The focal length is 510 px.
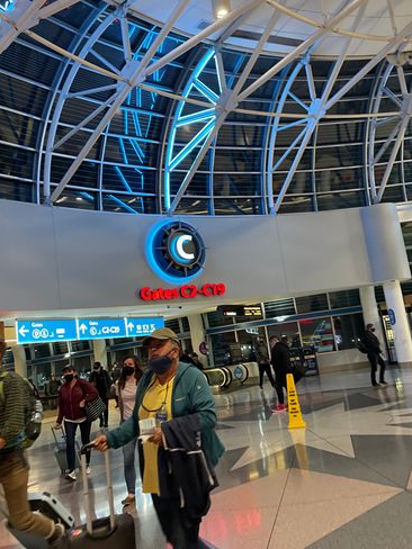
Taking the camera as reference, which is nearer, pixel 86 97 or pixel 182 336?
pixel 86 97

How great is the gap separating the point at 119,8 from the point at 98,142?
17.6 ft

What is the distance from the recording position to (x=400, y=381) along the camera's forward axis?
50.4 ft

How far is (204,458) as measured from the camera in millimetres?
3040

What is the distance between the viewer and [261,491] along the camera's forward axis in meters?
5.94

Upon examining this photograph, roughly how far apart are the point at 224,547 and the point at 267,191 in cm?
1995

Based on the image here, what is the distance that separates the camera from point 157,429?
9.78 feet

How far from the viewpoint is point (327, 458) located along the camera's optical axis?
695 centimetres

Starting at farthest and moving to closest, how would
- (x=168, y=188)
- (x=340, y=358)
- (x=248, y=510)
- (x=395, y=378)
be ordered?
(x=340, y=358)
(x=168, y=188)
(x=395, y=378)
(x=248, y=510)

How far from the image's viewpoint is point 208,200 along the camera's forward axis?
887 inches

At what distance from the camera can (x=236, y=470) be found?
7096 millimetres

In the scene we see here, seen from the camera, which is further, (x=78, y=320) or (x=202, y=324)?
(x=202, y=324)

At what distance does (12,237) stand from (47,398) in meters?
12.7

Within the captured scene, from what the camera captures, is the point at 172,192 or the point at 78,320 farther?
the point at 172,192

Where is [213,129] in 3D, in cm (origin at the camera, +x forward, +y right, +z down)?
(1688, 25, -483)

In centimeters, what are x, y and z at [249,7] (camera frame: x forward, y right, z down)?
(1137, 98, -608)

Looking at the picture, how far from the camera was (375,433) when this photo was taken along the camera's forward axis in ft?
26.2

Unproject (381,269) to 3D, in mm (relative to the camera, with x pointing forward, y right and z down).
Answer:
(22586, 7863, -231)

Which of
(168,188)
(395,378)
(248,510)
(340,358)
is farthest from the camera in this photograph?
(340,358)

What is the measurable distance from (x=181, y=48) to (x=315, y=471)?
1044 centimetres

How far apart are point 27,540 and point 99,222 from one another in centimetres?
1442

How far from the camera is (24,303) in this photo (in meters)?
16.0

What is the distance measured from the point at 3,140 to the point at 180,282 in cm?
797
